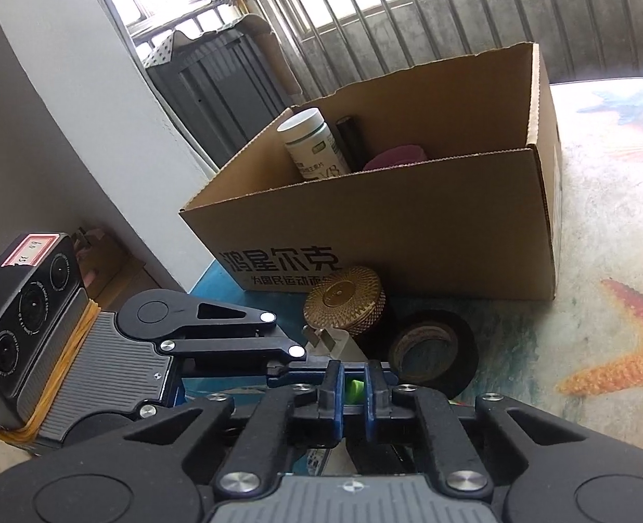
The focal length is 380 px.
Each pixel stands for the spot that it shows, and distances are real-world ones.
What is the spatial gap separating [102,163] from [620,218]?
1.030m

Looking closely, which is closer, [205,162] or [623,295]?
[623,295]

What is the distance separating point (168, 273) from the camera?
1.035m

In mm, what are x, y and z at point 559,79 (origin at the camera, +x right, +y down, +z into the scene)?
(972, -777, 1266)

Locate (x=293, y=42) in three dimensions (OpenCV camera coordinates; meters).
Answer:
(-0.171, -1.195, 1.877)

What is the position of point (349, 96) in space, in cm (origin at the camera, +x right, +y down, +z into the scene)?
(2.9, -18.7, 40.9)

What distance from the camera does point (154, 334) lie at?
0.566ft

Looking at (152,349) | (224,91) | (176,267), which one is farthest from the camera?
(224,91)

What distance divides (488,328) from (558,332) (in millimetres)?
48

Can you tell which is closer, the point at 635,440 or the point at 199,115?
the point at 635,440

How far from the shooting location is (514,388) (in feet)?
0.634

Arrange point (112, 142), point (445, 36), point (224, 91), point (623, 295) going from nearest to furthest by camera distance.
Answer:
point (623, 295) → point (112, 142) → point (224, 91) → point (445, 36)

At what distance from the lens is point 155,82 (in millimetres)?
1023

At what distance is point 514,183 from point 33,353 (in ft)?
0.784

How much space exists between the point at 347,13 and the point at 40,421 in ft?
6.374

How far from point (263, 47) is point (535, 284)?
1366mm

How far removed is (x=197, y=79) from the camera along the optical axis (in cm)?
111.2

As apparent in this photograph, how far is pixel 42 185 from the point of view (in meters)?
1.121

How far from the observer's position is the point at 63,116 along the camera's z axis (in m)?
0.761

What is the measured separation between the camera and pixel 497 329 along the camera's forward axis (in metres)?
0.229

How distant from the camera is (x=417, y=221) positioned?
229 mm

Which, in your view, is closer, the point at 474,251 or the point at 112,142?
the point at 474,251

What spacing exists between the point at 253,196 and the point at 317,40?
73.60 inches
